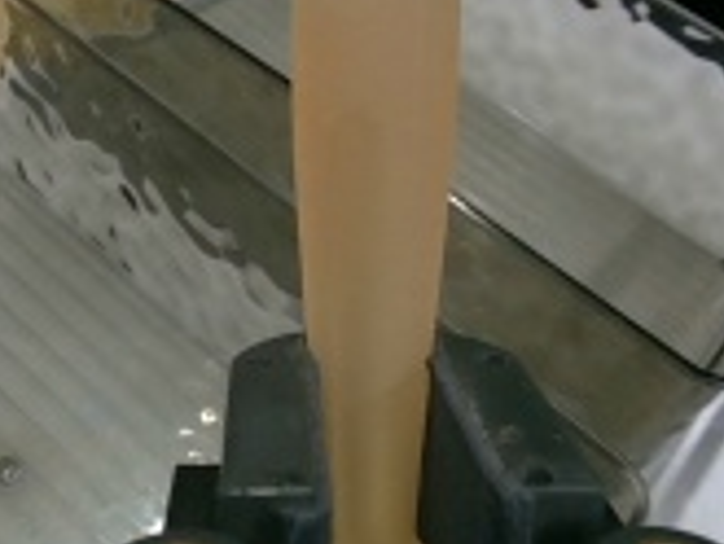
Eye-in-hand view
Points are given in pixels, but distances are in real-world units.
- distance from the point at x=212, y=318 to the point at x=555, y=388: 103 mm
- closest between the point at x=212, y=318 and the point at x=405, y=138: the point at x=405, y=138
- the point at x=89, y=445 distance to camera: 265 mm
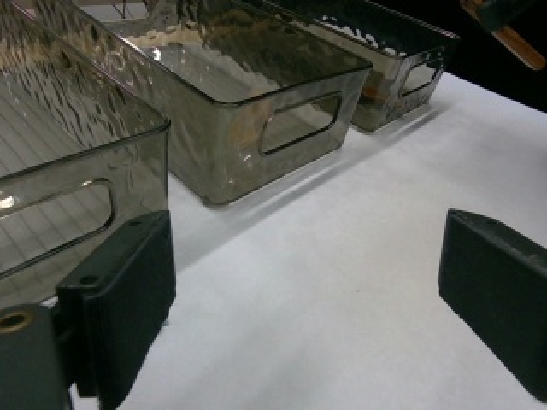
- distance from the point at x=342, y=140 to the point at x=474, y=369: 200 mm
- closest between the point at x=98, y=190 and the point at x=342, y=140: the point at x=98, y=190
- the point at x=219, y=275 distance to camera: 207 mm
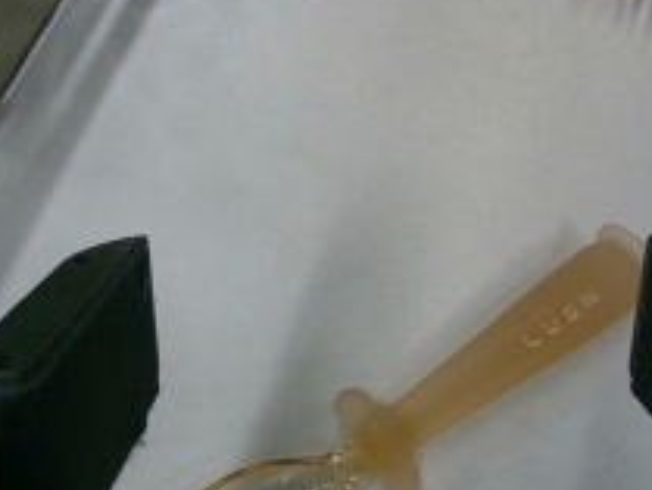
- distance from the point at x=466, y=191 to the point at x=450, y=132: 17 mm
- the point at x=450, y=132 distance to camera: 179 mm
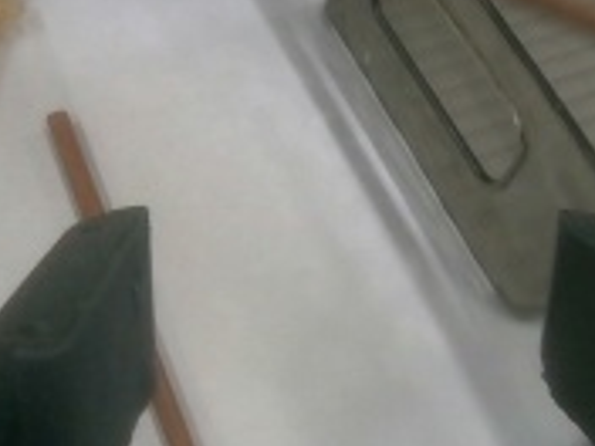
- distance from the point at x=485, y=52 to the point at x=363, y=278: 81 mm
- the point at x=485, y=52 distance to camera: 205 mm
